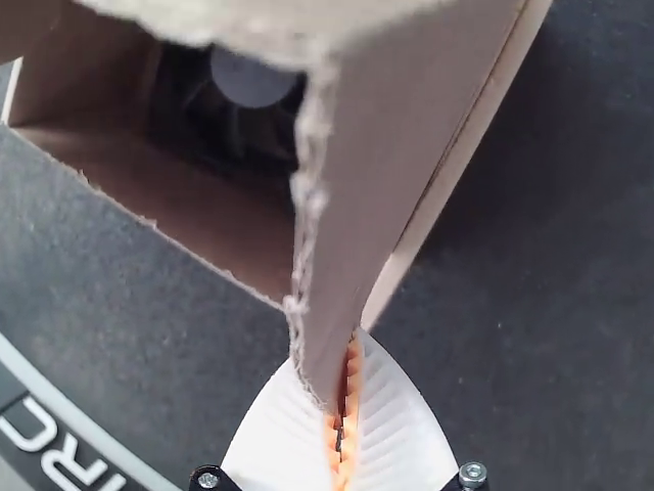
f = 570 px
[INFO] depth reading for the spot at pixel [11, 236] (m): 0.339
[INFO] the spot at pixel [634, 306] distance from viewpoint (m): 0.220
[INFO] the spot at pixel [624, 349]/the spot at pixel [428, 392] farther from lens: spot at pixel [428, 392]
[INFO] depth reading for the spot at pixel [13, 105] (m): 0.191
